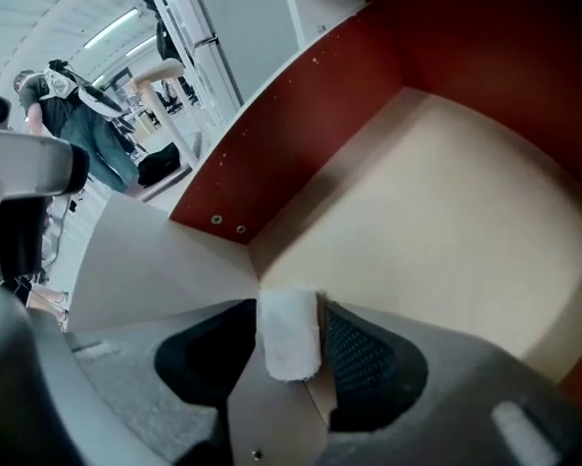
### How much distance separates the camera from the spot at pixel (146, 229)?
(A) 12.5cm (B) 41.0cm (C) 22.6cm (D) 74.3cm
(A) 12.5cm

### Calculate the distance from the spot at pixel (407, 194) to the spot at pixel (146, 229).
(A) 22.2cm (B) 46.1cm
(A) 22.2cm

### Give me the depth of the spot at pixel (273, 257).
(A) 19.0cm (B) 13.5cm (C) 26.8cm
(A) 19.0cm

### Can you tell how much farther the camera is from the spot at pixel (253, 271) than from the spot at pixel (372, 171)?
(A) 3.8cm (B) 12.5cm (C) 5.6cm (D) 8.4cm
(C) 5.6cm

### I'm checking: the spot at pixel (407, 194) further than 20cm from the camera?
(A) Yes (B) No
(B) No

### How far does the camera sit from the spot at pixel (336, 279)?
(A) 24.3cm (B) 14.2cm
(B) 14.2cm

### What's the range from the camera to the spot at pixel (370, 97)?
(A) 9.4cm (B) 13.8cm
(B) 13.8cm

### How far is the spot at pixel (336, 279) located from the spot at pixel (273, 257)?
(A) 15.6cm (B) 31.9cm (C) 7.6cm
(C) 7.6cm

